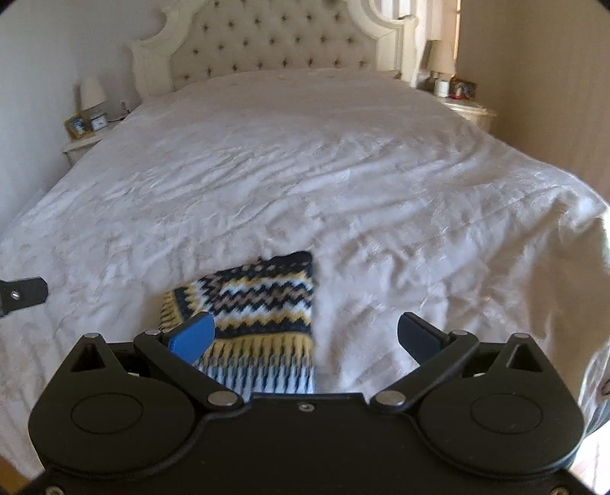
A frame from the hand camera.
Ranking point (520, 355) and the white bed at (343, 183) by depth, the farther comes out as the white bed at (343, 183).
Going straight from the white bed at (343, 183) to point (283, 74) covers 1104 millimetres.
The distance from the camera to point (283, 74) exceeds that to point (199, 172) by 643 millimetres.
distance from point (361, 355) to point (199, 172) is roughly 613 millimetres
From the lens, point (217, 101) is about 1175 millimetres away.
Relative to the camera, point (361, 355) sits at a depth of 336 millimetres.
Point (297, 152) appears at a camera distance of 765 millimetres.
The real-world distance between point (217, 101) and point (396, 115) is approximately 825 millimetres.
